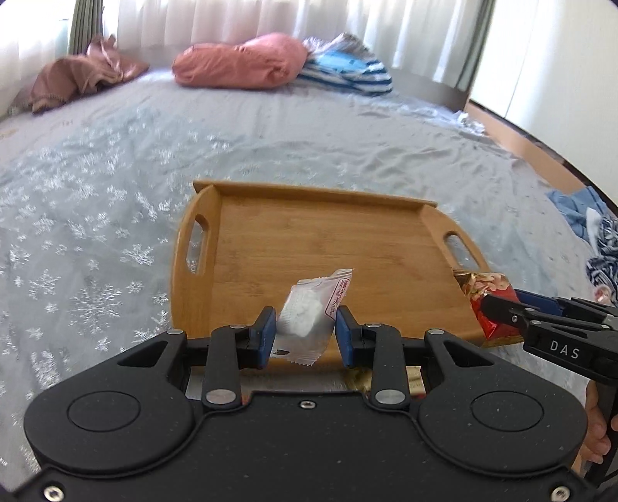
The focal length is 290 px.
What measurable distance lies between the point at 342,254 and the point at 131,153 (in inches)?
15.91

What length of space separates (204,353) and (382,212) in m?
0.366

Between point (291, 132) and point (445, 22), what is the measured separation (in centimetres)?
146.5

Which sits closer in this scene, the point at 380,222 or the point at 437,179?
the point at 380,222

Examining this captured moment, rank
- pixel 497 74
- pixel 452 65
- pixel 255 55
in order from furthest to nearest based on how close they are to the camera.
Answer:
pixel 452 65 → pixel 497 74 → pixel 255 55

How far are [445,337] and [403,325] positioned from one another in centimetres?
19.4

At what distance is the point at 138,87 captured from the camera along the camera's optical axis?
2.772 feet

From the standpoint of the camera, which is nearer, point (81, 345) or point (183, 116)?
point (81, 345)

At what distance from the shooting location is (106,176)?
36.6cm

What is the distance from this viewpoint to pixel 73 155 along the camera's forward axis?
402 millimetres

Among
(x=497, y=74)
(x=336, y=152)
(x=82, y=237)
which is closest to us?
(x=82, y=237)

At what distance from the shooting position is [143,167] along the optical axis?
39.9cm

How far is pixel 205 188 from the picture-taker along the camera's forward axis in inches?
13.38

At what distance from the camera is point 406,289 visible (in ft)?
1.009

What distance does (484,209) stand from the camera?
518 mm

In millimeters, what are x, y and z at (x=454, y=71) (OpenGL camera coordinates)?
(912, 1070, -1388)

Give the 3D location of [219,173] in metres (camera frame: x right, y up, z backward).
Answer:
(-0.137, 0.110, -0.424)

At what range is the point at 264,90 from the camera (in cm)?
91.4

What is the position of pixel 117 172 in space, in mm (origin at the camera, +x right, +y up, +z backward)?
(-302, 113, -375)

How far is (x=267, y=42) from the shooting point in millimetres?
959

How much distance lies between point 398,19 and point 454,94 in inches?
23.81

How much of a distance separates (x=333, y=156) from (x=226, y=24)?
124.5cm

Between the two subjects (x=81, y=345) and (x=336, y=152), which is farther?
(x=336, y=152)
